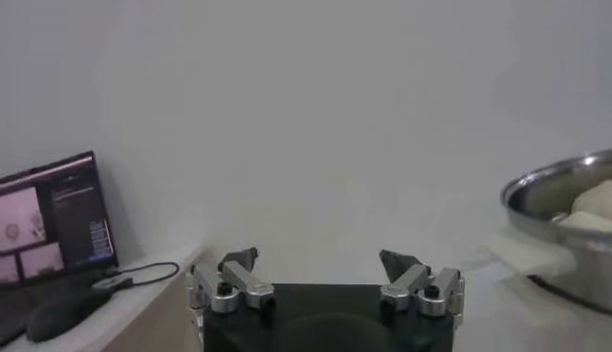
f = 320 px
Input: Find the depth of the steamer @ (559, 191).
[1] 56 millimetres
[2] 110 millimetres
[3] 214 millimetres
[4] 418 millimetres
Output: 4
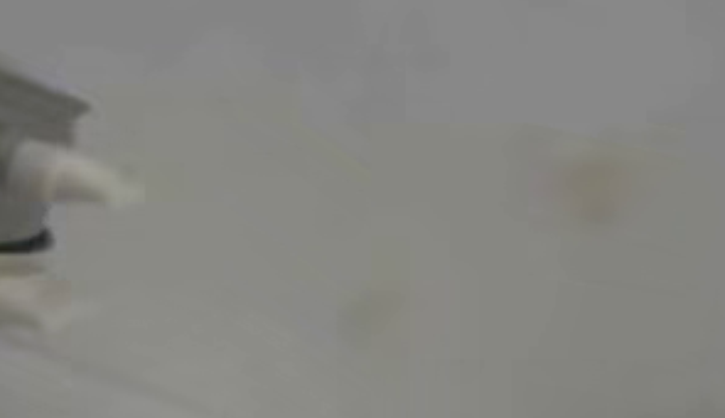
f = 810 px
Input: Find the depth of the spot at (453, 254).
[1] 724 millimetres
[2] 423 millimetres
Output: 1
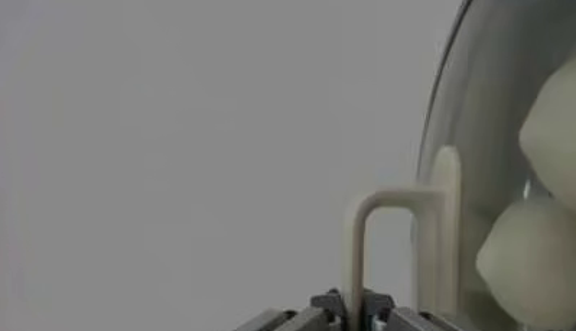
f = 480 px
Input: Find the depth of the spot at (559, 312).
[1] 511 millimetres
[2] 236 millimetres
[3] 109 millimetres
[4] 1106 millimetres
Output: 2
